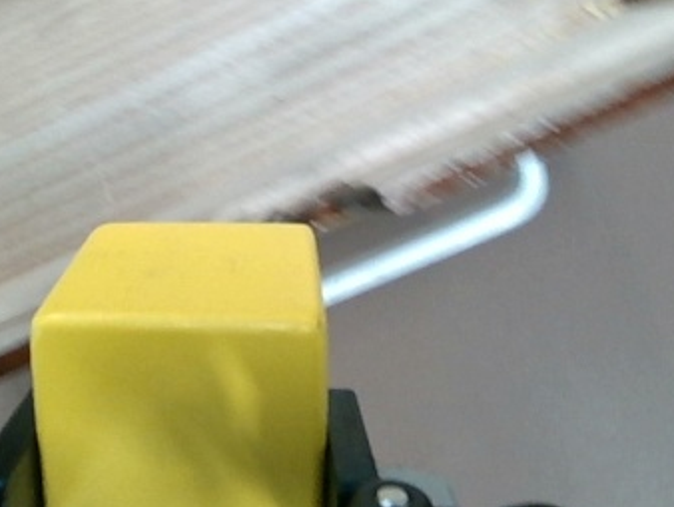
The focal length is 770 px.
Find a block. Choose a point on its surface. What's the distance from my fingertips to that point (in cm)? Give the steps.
Where the fingertips would meet: at (195, 432), depth: about 16.4 cm
Block: at (182, 386), depth: about 13.3 cm
Forward = object depth - fingertip depth = 13.3 - 16.4 = -3.1 cm
Right of the fingertips: about 0.0 cm
Down from the fingertips: about -1.9 cm
Straight-line distance = sqrt(forward^2 + right^2 + down^2) = sqrt((-3.1)^2 + 0.0^2 + (-1.9)^2) = 3.6 cm
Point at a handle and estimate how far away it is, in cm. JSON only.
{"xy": [449, 236], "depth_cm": 29.1}
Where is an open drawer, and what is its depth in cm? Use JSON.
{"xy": [204, 46], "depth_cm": 31.5}
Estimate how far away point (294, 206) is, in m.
0.281
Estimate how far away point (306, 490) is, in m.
0.136
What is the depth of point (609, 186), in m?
0.436
